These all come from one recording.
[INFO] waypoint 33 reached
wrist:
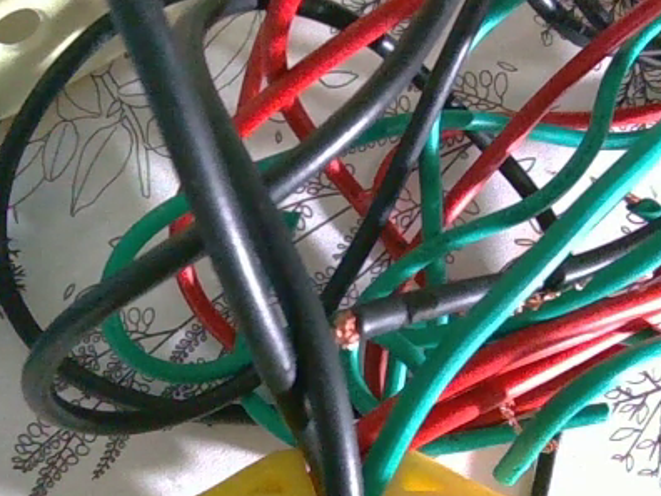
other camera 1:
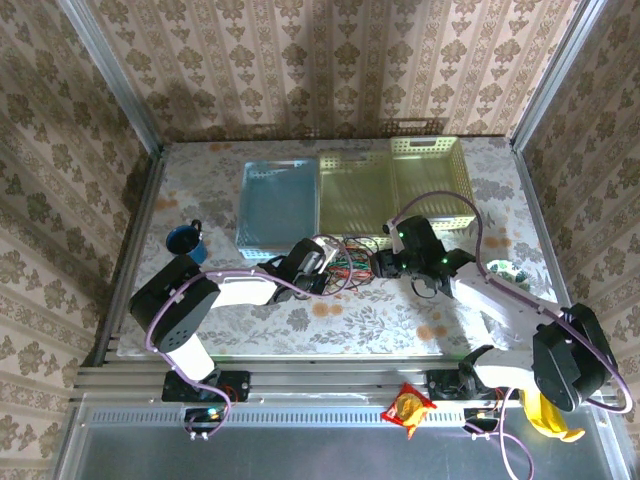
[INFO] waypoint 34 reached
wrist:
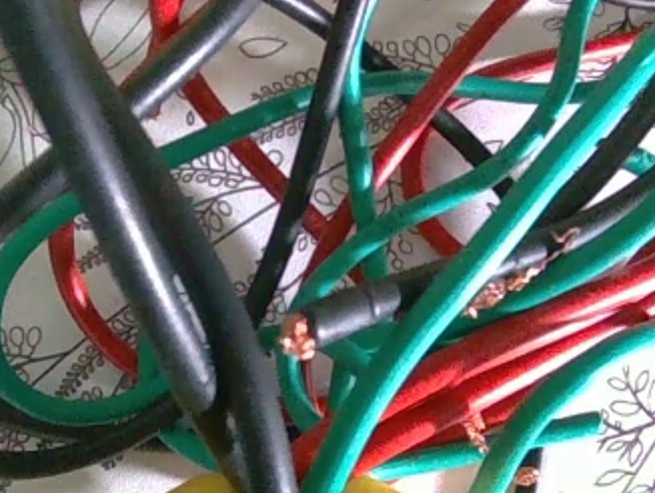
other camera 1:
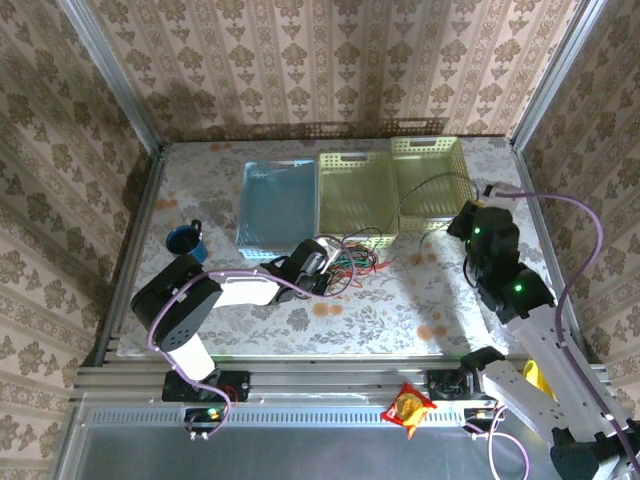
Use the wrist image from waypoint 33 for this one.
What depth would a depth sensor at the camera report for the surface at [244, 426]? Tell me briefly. Maybe 4.1 in.
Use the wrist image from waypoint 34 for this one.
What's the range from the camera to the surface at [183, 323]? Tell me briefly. It's 2.0 in away.
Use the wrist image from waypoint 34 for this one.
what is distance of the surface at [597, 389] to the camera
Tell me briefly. About 4.4 in from the camera.
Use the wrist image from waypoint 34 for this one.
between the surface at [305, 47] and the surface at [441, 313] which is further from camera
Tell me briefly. The surface at [305, 47] is further away.
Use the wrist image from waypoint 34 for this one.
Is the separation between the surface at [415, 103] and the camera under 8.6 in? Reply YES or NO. YES.
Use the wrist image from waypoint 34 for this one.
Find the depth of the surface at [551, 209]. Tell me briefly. Maybe 3.4 in.
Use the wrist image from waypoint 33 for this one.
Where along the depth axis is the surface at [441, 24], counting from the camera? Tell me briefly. Around 2.6 in.
